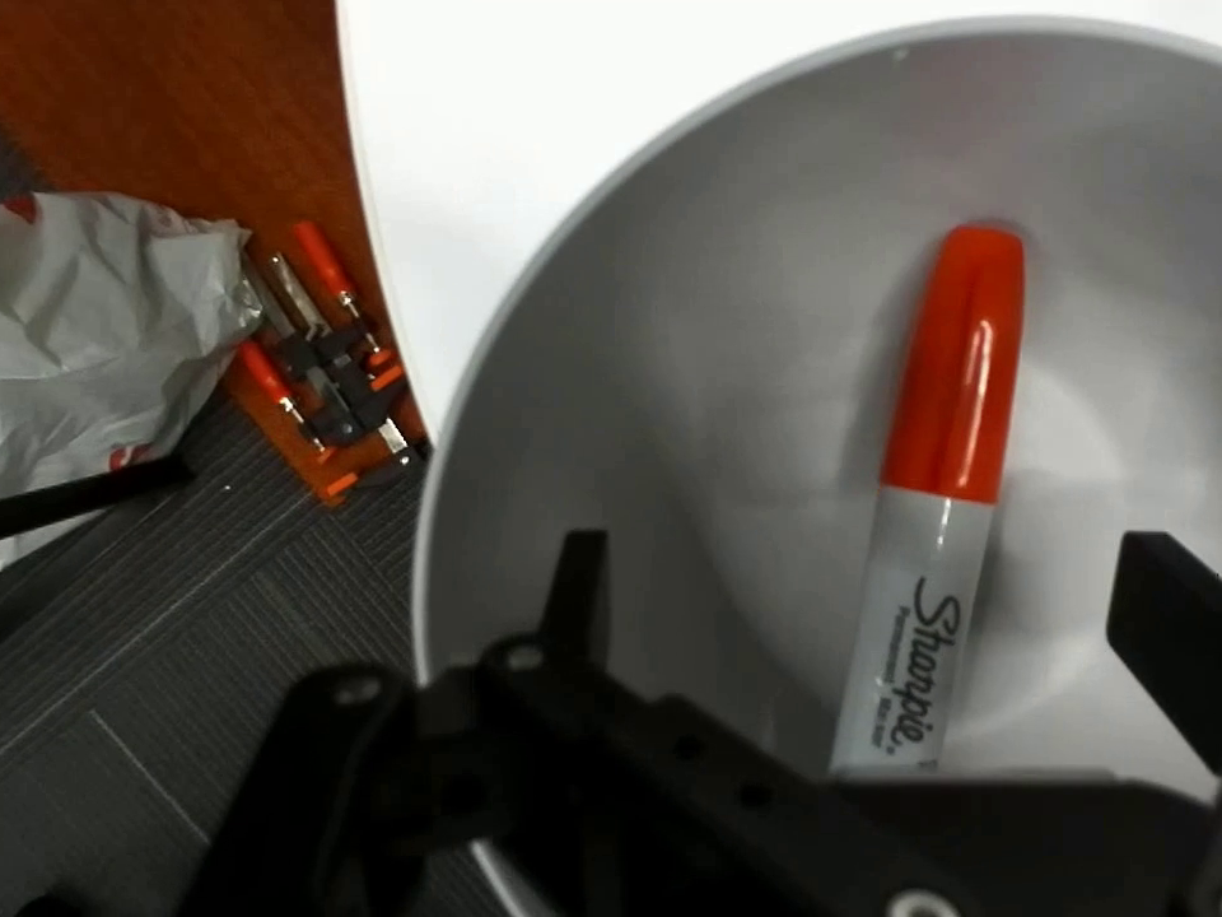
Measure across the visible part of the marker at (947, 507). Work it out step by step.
True size ≈ 2.1 cm
Edges: (880, 494), (992, 516)
Size in pixels = √((992 - 880)² + (516 - 494)²) = 114 px
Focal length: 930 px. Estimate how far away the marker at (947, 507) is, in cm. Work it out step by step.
Depth = focal length · true size / size in pixels = 930 · 2.1 / 114 = 17.1 cm
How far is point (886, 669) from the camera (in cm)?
17.6
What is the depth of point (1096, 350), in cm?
18.4
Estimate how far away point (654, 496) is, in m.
0.18
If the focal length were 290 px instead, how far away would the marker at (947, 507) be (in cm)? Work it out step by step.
Depth = focal length · true size / size in pixels = 290 · 2.1 / 114 = 5.3 cm
